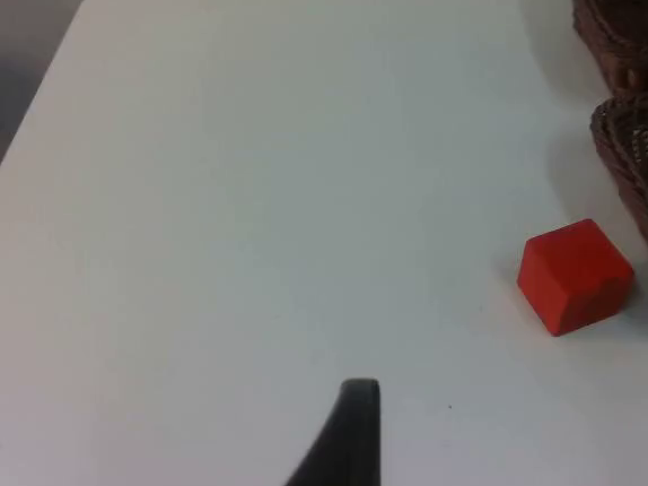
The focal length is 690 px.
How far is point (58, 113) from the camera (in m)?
0.621
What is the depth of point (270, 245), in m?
0.515
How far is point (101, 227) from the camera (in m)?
0.532
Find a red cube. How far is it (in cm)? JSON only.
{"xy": [576, 276], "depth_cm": 42.8}
